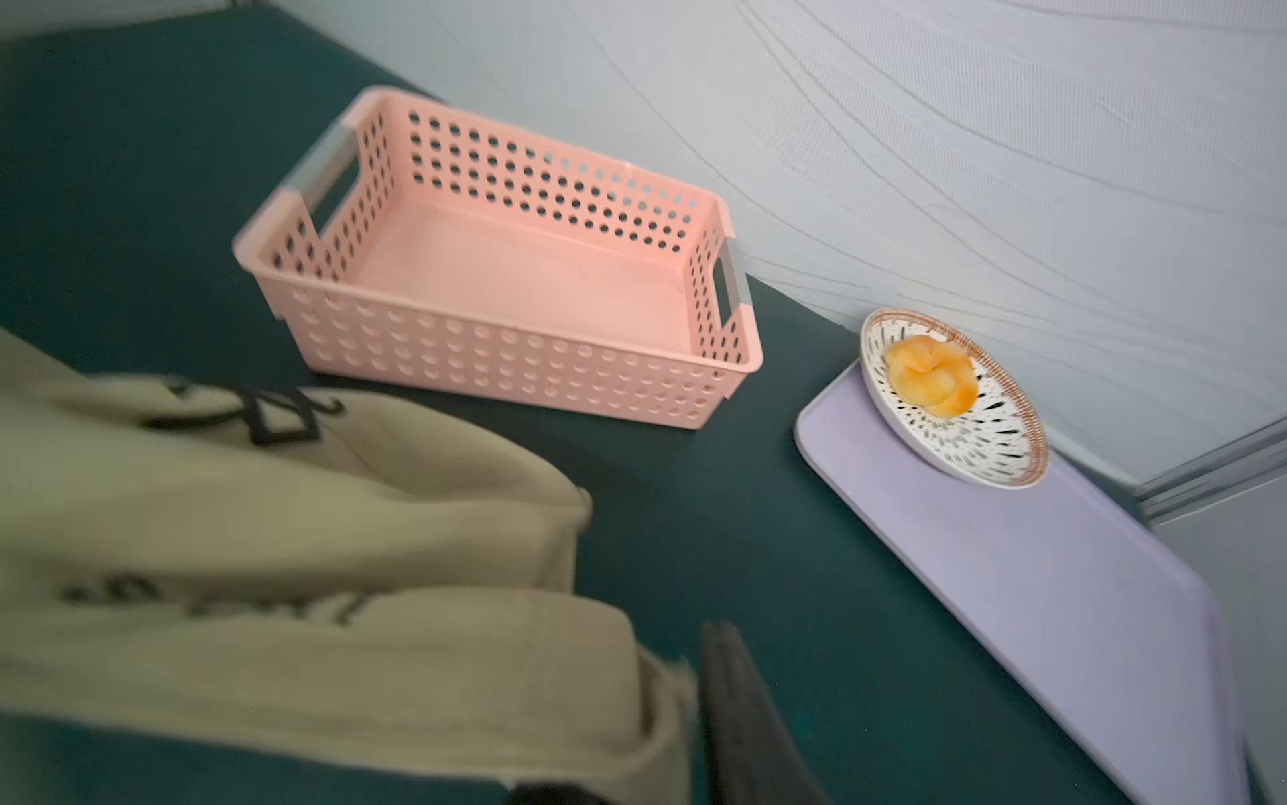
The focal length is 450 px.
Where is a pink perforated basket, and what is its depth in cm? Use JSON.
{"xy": [507, 266], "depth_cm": 42.0}
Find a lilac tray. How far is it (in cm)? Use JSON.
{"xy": [1083, 605], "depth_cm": 41.3}
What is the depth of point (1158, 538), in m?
0.525
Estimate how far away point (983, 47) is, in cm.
37.3
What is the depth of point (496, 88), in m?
0.541
